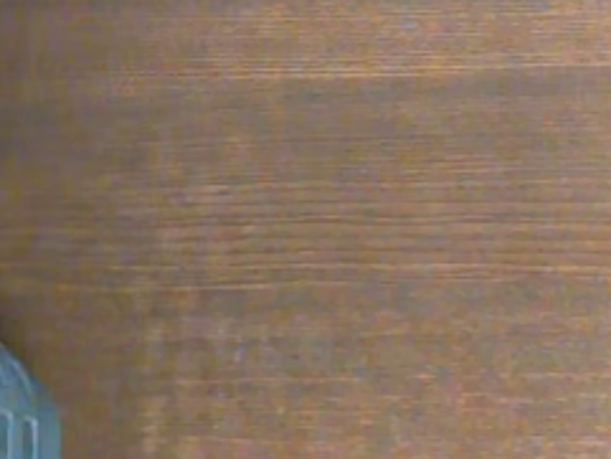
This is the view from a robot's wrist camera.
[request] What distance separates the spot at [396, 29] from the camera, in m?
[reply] 0.433 m.
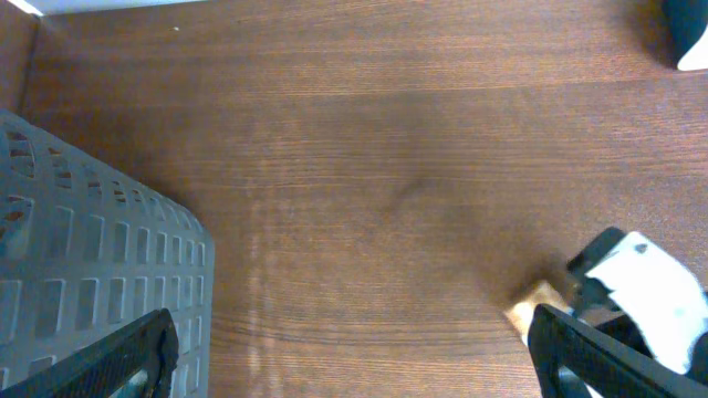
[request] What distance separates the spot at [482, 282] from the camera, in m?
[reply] 0.357 m.
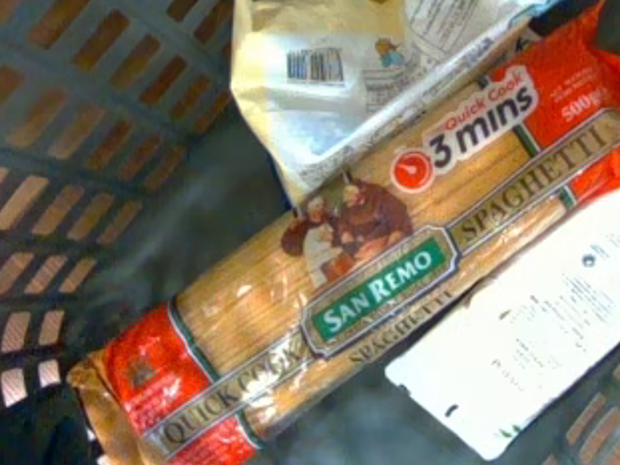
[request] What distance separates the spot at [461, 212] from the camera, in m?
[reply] 0.272 m.
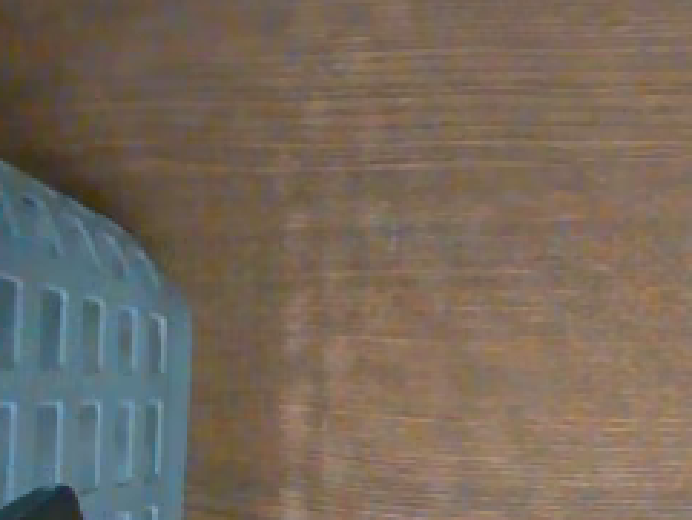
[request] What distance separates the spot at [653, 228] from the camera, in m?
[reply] 0.365 m.
